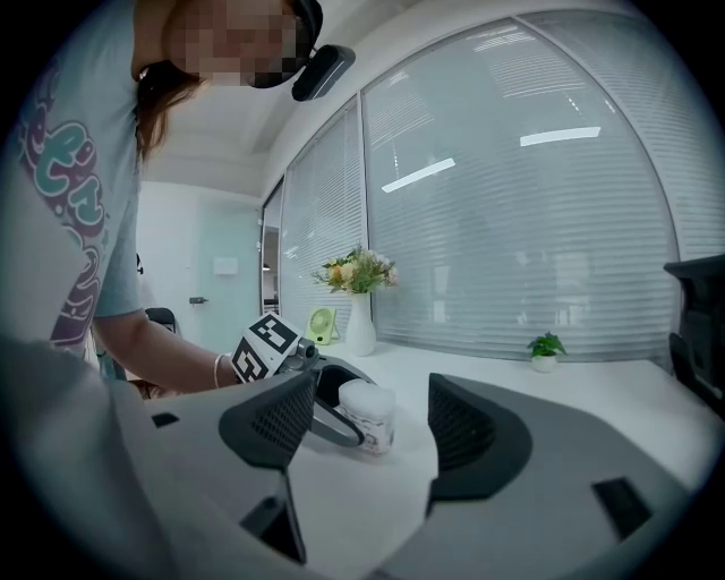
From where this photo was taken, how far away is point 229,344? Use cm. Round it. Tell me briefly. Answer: 173 cm, roughly.
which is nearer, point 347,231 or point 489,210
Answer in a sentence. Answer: I'd say point 489,210.
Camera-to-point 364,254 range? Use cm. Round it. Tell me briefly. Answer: Somewhere near 52 cm.
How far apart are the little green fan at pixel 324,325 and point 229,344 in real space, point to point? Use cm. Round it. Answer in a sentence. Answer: I'd say 194 cm.
